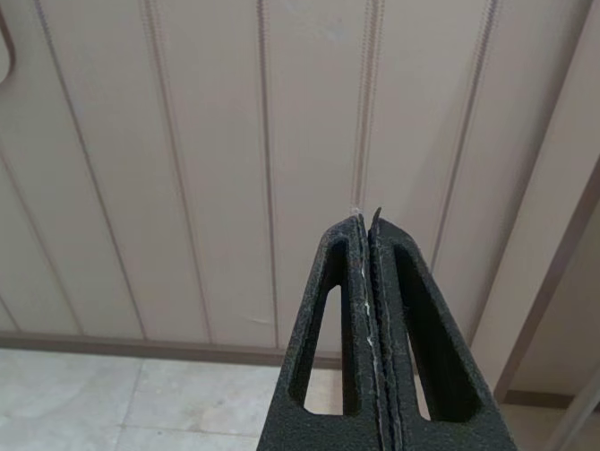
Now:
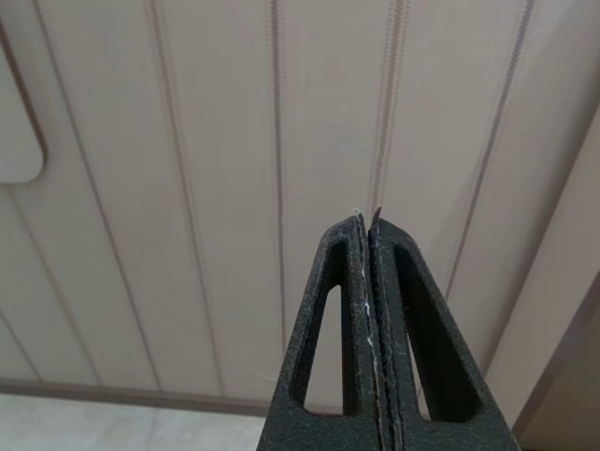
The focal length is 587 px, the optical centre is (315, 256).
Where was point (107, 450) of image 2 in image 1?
[89, 400]
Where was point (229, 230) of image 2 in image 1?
[212, 143]
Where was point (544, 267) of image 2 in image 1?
[547, 164]
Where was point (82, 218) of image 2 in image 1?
[55, 132]
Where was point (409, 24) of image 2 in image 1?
out of view
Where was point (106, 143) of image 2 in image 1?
[76, 40]
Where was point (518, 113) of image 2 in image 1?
out of view
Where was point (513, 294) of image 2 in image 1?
[514, 211]
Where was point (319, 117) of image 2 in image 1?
[304, 1]
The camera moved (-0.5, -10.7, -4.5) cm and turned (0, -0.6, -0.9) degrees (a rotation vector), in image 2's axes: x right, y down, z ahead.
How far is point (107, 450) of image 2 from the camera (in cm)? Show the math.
Same point in image 1: (89, 400)
Lens distortion: small
Without the rotation = (89, 400) rotated by (0, 0.6, 0.9) degrees = (94, 396)
Shift in y = 396 - 450 = -54 px
Pixels from centre = 396 - 256 = 140 px
Depth = (focal length · move down - pixels from centre · move ahead) / shift = (587 · (-10.7) - 140 · (-4.5)) / (-54) = (-6280.9 - (-630)) / (-54) = -5650.9 / (-54) = 104.6 cm
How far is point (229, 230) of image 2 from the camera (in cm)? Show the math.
Same point in image 1: (212, 143)
Lens distortion: small
Without the rotation = (212, 143) rotated by (0, 0.6, 0.9) degrees = (220, 142)
Shift in y = 142 - 230 = -88 px
Pixels from centre = 142 - 256 = -114 px
Depth = (focal length · move down - pixels from centre · move ahead) / shift = (587 · (-10.7) - (-114) · (-4.5)) / (-88) = (-6280.9 - 513) / (-88) = -6793.9 / (-88) = 77.2 cm
